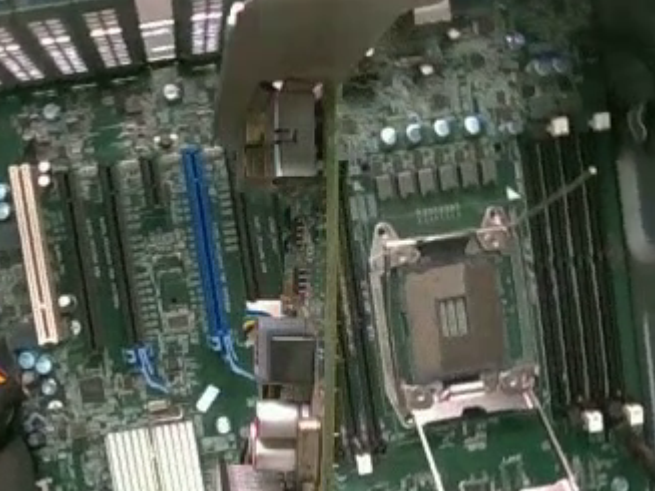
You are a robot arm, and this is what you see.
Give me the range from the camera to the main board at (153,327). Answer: 37.4 centimeters
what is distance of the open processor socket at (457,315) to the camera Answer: 39.9 centimeters
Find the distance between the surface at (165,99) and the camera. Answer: 37.9 centimeters
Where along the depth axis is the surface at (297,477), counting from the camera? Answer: 13.2 centimeters
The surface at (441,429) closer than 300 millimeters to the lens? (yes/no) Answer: No
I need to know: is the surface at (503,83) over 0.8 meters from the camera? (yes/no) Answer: No
